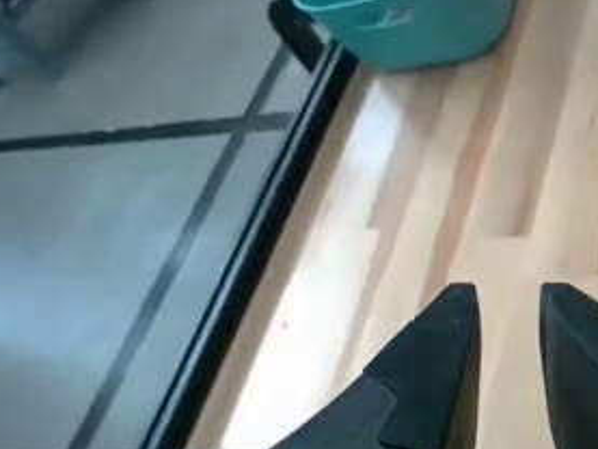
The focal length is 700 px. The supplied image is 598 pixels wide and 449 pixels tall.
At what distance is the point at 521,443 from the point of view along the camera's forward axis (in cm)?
30.4

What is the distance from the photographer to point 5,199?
307.0 cm

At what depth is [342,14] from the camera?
460 mm

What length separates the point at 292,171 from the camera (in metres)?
0.499

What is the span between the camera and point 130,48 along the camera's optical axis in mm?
3229

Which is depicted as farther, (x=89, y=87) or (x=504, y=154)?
(x=89, y=87)

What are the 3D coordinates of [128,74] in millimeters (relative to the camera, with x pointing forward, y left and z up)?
(3095, 684, 627)

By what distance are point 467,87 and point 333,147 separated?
0.348 feet

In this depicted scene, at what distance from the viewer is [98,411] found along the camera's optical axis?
1.985m

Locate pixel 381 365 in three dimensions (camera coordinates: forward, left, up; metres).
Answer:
(0.076, -0.009, -0.015)

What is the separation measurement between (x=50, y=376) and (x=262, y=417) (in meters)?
1.940

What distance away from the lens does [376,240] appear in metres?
0.429

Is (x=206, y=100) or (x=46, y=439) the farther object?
(x=206, y=100)

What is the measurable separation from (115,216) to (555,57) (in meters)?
2.210

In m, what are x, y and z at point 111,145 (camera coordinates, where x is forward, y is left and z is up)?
(2.822, 0.680, 0.299)

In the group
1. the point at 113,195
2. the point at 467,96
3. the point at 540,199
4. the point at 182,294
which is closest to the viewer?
the point at 540,199

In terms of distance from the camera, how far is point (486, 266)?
1.203 feet

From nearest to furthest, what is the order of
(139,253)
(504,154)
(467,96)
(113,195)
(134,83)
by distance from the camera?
(504,154) → (467,96) → (139,253) → (113,195) → (134,83)

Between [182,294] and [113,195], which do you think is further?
[113,195]

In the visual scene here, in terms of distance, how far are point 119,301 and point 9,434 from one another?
1.475ft

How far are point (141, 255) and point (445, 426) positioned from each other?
89.28 inches

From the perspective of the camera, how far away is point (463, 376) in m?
0.073

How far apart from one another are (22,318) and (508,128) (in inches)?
90.99
